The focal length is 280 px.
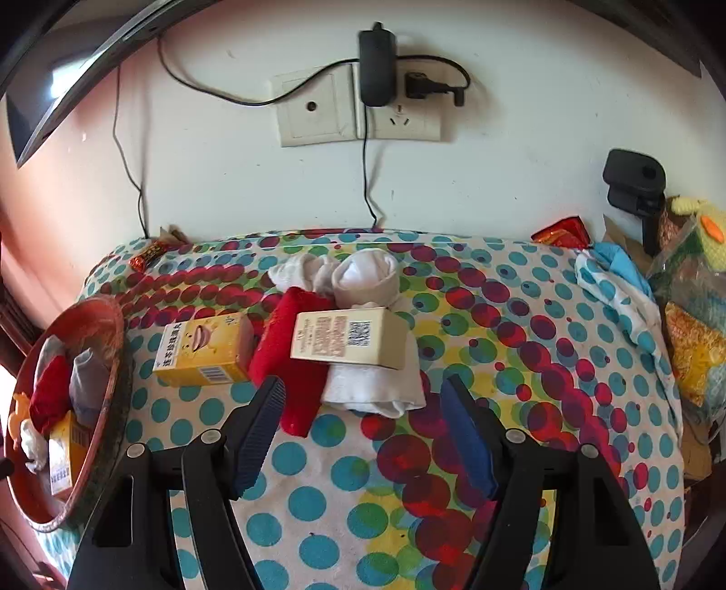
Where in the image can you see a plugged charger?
(377, 68)

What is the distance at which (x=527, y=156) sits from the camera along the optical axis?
9.17 inches

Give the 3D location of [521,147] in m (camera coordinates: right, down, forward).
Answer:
(0.171, -0.173, 0.227)

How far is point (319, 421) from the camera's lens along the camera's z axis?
18.2cm

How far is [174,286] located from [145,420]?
18.2 cm

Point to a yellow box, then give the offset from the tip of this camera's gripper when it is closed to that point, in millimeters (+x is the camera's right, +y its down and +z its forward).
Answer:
(204, 350), offset (-124, -4, 63)

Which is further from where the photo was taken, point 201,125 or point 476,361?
point 201,125

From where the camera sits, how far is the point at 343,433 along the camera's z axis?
0.574ft

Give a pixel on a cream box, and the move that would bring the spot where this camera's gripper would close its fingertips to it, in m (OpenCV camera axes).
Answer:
(350, 338), offset (-0.007, -0.021, 0.012)

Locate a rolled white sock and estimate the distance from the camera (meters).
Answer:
[363,272], 0.216 meters

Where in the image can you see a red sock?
[291, 363]

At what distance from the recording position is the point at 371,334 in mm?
135

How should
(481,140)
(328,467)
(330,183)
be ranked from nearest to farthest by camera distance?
(328,467), (481,140), (330,183)

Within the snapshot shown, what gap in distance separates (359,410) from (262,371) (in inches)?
2.64

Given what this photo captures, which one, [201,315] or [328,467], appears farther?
[201,315]

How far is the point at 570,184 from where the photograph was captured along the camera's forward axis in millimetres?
240

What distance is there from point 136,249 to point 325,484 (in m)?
0.444

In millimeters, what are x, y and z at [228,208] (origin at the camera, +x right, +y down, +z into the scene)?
(-179, -134, 326)

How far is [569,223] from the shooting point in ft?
0.863

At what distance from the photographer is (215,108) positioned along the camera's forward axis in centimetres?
22.3

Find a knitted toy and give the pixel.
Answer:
(713, 247)

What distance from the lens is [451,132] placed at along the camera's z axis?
23.3cm

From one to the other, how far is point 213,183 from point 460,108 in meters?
0.305
